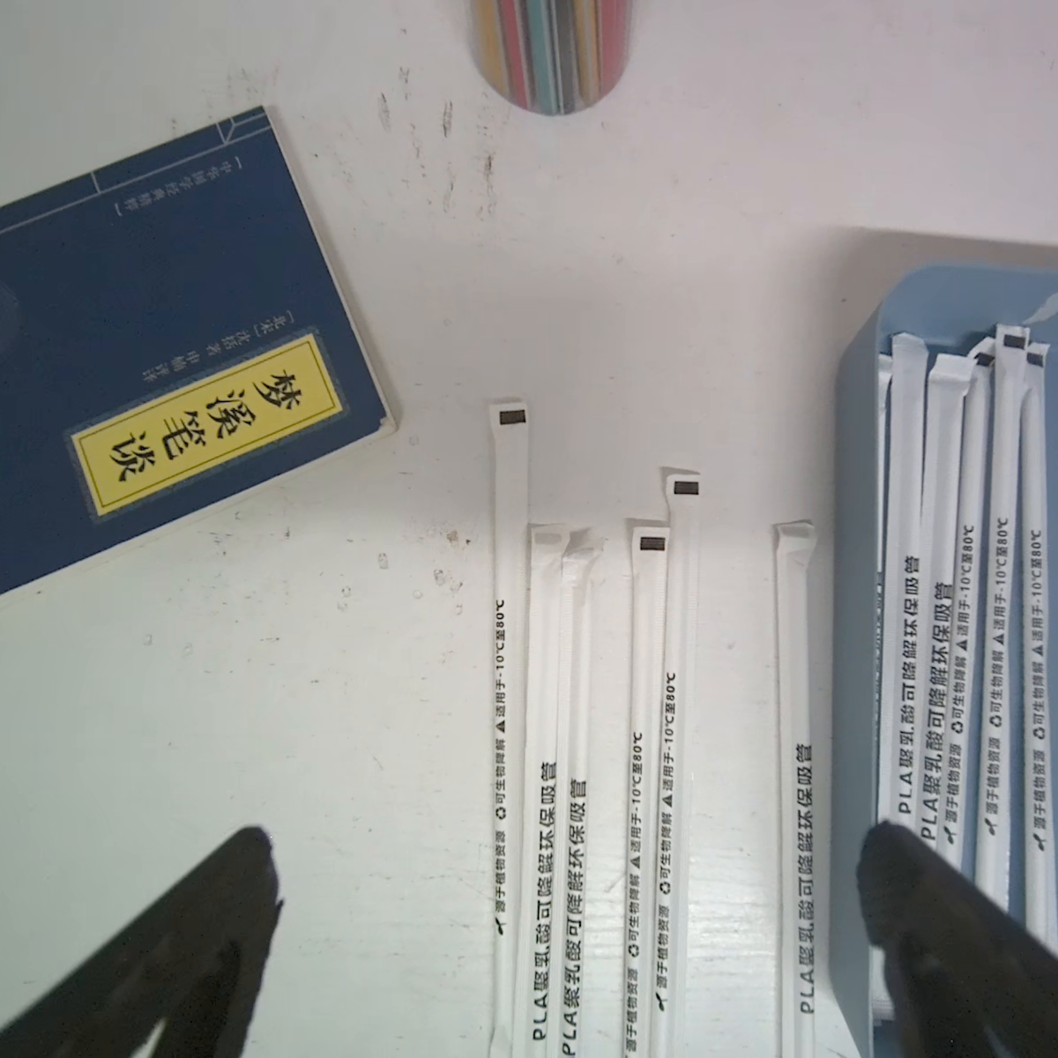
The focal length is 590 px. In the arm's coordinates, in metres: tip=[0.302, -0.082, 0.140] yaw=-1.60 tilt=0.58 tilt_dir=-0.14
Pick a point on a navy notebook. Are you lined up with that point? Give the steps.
Navy notebook: pixel (96, 358)
Where the gripper would land: (559, 705)
Offset right in the picture ≈ -0.169 m
Offset up in the picture ≈ 0.119 m
Picture right, in the arm's axes = (cos(yaw), sin(yaw)) = (cos(-1.60), sin(-1.60)) = (-0.029, -1.000)
Picture up, in the arm's axes = (-sin(yaw), cos(yaw)) = (1.000, -0.029)
Move = offset right × picture right + offset up × picture up = -0.169 × (-0.029, -1.000) + 0.119 × (1.000, -0.029) = (0.124, 0.166) m
New position = tip + move = (0.302, -0.082) + (0.124, 0.166) = (0.426, 0.084) m
Length of the move = √(0.124² + 0.166²) = 0.207 m
Lined up (within 0.02 m)? 0.207 ≥ 0.02, so no
